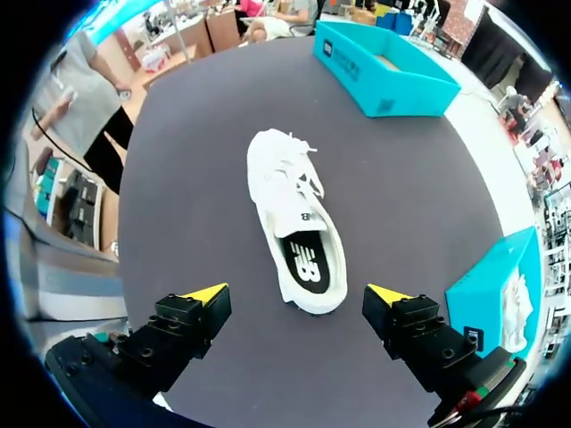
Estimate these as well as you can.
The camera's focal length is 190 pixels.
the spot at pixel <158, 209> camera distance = 30.5 centimeters
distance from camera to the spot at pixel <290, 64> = 43.1 centimeters
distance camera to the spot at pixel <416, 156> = 34.2 centimeters
